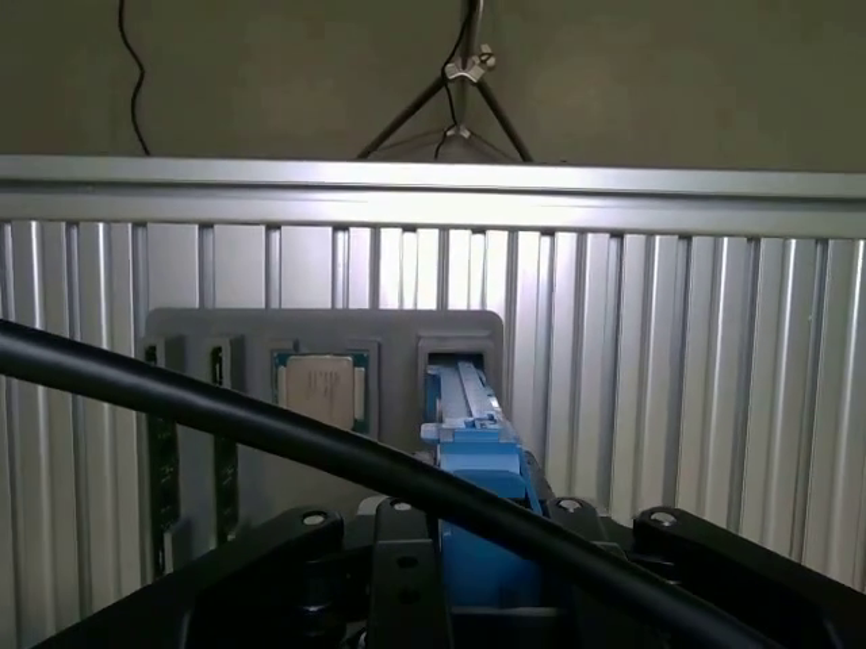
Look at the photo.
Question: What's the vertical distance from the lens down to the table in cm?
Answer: 31.3

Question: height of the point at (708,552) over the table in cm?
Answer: 22.3

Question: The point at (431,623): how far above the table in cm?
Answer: 24.5

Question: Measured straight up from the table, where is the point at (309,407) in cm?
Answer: 2.2

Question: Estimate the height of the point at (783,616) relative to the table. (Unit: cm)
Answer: 23.5

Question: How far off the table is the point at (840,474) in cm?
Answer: 0.0

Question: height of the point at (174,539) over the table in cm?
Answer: 2.3

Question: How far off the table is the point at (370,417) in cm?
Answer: 1.8

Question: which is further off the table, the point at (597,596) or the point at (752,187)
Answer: point at (597,596)

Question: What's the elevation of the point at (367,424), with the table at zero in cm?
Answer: 1.8

